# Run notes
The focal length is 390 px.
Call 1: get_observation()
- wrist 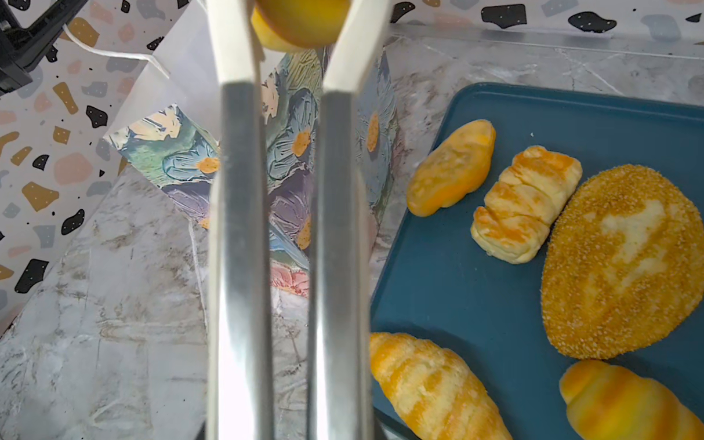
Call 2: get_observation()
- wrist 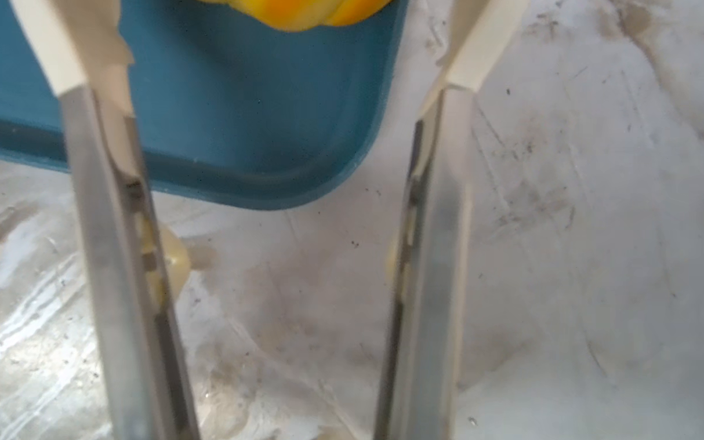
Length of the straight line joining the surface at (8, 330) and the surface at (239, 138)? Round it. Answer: 9 cm or so.
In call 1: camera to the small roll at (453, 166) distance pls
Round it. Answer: Close to 42 cm.
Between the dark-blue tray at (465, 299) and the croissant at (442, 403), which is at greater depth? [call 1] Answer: That would be the dark-blue tray.
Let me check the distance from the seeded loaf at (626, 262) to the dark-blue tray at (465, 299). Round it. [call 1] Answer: Around 13 cm, point to point.
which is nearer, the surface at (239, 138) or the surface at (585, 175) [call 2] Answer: The surface at (239, 138) sits closer.
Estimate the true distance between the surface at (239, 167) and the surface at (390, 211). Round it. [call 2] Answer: Roughly 5 cm.
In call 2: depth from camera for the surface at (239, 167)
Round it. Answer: Close to 12 cm.
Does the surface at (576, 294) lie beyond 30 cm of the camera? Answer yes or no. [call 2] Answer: no
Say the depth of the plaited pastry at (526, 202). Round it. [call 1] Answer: Roughly 39 cm.
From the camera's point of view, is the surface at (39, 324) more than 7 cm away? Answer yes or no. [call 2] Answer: yes
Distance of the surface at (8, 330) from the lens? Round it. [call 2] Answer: 11 cm.
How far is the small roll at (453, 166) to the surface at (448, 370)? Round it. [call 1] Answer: About 19 cm.
